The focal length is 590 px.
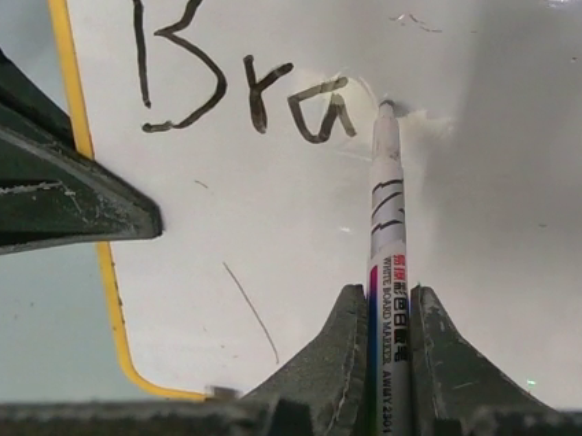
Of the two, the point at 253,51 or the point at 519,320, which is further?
the point at 519,320

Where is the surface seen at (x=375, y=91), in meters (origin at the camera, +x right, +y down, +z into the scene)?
(0.026, -0.039, 0.182)

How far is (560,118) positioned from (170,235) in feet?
0.48

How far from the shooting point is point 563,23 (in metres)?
0.15

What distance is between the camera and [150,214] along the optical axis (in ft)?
0.74

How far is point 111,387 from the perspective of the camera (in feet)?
1.03

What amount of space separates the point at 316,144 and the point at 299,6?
0.04 metres

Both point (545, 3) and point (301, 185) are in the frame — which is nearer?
point (545, 3)

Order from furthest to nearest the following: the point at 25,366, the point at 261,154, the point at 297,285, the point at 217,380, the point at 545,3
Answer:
the point at 25,366, the point at 217,380, the point at 297,285, the point at 261,154, the point at 545,3

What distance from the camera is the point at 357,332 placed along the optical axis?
0.11 m

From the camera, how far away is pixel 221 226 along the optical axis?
0.23 metres

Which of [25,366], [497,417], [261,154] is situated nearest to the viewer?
[497,417]

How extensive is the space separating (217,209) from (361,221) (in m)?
0.05

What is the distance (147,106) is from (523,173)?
0.13 metres

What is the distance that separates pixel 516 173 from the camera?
18.1 centimetres

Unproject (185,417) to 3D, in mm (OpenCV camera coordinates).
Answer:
(-6, 12, 36)

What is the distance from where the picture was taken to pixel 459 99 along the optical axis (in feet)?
0.57

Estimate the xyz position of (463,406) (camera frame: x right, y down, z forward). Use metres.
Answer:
(0.022, 0.024, 0.072)

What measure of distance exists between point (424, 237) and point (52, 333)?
21.3 centimetres

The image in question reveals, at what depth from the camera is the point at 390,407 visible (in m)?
0.09

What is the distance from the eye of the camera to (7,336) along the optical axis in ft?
1.08

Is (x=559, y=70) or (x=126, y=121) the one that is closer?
(x=559, y=70)

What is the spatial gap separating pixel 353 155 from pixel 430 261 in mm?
49
